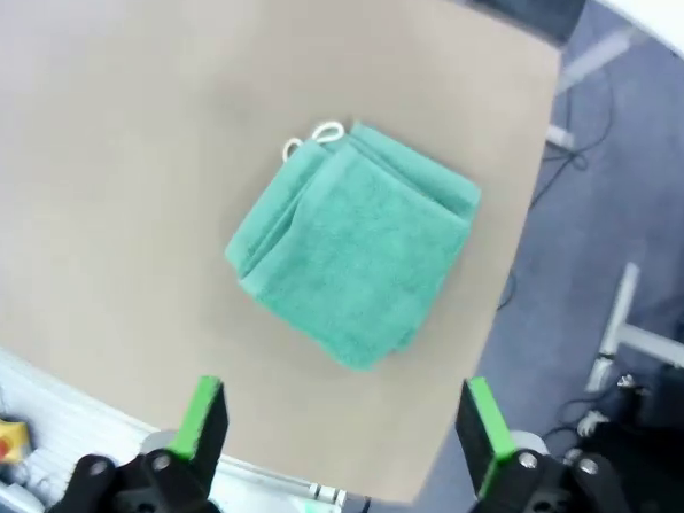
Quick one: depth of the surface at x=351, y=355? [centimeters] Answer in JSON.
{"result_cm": 40.2}
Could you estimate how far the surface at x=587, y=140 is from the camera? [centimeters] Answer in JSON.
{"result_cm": 129.4}
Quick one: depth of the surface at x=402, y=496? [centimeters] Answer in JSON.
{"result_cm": 45.8}
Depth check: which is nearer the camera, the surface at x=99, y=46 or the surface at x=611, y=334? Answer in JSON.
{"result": "surface at x=99, y=46"}
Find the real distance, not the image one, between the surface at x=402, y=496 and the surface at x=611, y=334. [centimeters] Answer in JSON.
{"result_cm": 127.8}
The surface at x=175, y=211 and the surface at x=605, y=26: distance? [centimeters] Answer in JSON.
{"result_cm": 174.5}
